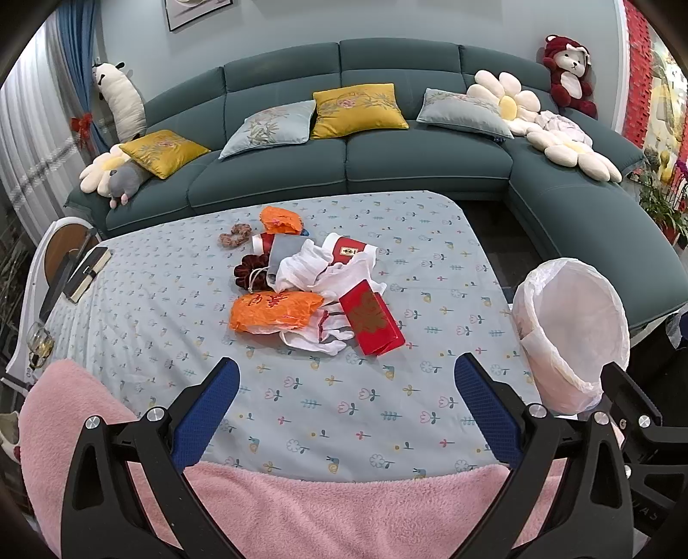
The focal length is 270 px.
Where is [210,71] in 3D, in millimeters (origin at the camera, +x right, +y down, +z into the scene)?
(-843, -1305, 1109)

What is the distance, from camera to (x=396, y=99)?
1150mm

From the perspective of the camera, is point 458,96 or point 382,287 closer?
point 382,287

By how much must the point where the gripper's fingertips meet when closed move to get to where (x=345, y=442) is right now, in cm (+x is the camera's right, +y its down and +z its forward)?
(0.0, 15.0, 13.1)

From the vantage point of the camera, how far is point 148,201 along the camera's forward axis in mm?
990

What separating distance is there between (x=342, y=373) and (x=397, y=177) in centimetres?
80.7

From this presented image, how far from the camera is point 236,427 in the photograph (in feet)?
0.910

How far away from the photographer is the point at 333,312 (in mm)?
377

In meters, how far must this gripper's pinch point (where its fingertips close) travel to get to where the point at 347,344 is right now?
0.226

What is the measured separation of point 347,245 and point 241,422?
0.310 m

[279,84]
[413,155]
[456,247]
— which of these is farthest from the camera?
[279,84]

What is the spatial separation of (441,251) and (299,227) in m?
0.259

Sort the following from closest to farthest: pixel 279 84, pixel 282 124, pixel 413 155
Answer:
pixel 413 155 → pixel 282 124 → pixel 279 84

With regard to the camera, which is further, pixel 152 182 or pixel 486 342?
pixel 152 182

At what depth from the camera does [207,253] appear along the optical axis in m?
0.524

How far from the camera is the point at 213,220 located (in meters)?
0.617

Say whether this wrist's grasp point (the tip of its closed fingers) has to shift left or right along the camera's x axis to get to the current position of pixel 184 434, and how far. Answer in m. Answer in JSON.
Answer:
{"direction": "left", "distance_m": 0.052}

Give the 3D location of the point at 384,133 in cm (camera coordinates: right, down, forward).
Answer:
(16.3, -60.7, 97.9)

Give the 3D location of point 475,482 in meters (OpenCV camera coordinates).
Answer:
(0.140, 0.218, 0.196)

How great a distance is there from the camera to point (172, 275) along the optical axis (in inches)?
19.24

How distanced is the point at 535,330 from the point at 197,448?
0.378 m

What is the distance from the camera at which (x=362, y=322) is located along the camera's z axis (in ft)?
1.111

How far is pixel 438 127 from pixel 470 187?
1.069ft

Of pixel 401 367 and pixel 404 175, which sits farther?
pixel 404 175

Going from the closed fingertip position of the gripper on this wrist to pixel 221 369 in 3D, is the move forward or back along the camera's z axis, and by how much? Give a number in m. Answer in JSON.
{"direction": "back", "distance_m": 0.033}

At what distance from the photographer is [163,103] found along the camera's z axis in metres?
1.181

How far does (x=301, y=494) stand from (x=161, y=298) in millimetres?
447
